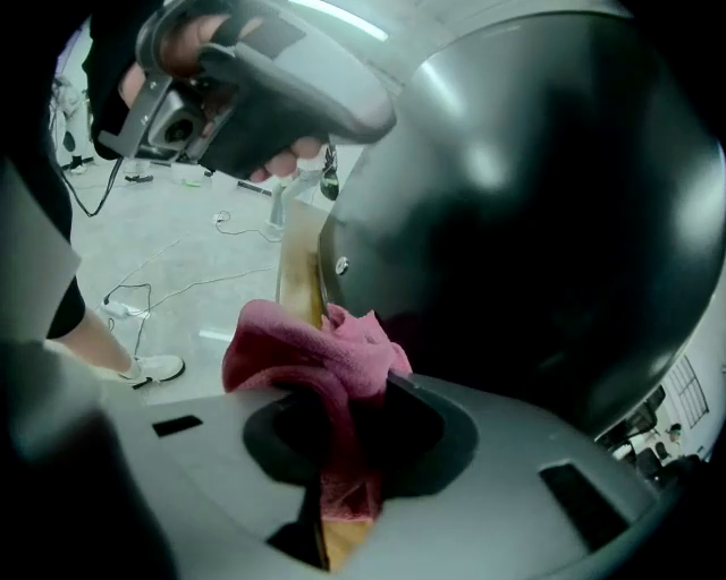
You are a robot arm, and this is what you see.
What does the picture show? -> A fisheye view of a gripper holding a pink cloth beside a large, shiny dark rounded surface, with a hand holding a similar-looking device above and a pale floor with cables behind.
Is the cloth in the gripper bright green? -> No, the cloth is pink.
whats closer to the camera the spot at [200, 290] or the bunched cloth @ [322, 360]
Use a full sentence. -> In this photo, of the spot at [200, 290] and the bunched cloth @ [322, 360], the one closer to the camera is the bunched cloth @ [322, 360].
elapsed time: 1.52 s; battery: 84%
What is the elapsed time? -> 1.52 s
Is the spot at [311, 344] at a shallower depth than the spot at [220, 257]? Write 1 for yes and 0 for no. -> 1
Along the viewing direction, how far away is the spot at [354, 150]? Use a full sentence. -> Seen from the camera, the spot at [354, 150] lies at a depth of 99.6 inches.
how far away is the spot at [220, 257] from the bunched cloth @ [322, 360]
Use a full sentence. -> As the crow flies, the bunched cloth @ [322, 360] to the spot at [220, 257] is 62.1 inches.
